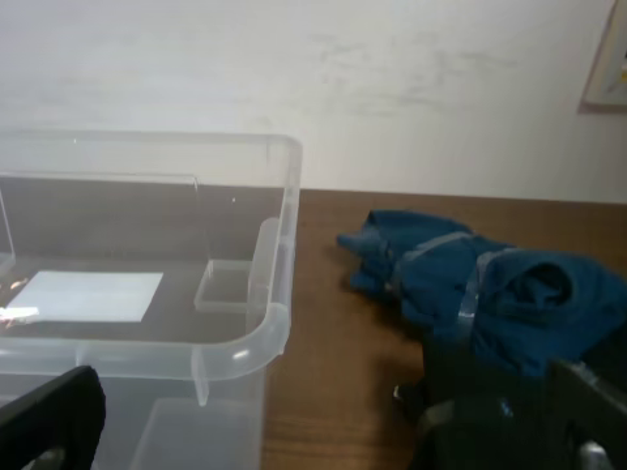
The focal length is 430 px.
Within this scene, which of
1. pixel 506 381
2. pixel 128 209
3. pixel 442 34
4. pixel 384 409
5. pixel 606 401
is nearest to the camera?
pixel 606 401

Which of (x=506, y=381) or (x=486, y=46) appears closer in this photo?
(x=506, y=381)

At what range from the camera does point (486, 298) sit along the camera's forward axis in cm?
30.7

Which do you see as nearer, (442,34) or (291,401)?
(291,401)

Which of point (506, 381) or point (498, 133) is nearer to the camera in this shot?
point (506, 381)

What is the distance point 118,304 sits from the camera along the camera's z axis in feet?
1.222

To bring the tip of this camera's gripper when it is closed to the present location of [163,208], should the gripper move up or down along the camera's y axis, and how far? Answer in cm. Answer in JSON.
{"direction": "up", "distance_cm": 6.1}

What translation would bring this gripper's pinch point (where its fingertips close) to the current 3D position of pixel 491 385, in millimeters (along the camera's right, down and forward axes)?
(104, 51, 148)

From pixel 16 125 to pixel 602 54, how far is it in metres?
0.795

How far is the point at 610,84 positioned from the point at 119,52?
63.6 centimetres

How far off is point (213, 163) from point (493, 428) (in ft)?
0.987

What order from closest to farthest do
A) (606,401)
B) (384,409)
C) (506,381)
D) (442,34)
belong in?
(606,401), (506,381), (384,409), (442,34)

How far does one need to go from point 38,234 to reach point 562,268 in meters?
0.472

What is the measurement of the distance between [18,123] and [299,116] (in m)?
0.406

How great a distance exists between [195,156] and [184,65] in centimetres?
23.4

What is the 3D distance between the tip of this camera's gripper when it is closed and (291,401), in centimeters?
22.1

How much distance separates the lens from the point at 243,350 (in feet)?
0.526

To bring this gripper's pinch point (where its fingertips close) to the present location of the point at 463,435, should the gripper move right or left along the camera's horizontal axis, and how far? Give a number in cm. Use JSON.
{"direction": "right", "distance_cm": 7.9}

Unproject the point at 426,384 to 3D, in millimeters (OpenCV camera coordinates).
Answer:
(69, 91, 259)

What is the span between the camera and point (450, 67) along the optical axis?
21.51 inches

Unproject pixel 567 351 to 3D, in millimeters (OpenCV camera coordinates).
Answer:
(171, 79, 286)

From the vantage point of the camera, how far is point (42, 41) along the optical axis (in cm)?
54.1

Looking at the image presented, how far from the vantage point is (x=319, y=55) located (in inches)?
21.40

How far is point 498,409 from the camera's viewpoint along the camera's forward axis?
222 mm

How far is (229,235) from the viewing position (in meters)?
0.424

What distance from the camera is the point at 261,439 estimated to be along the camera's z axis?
273 mm

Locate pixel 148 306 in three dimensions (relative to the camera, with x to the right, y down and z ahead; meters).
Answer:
(-0.147, 0.063, 0.374)
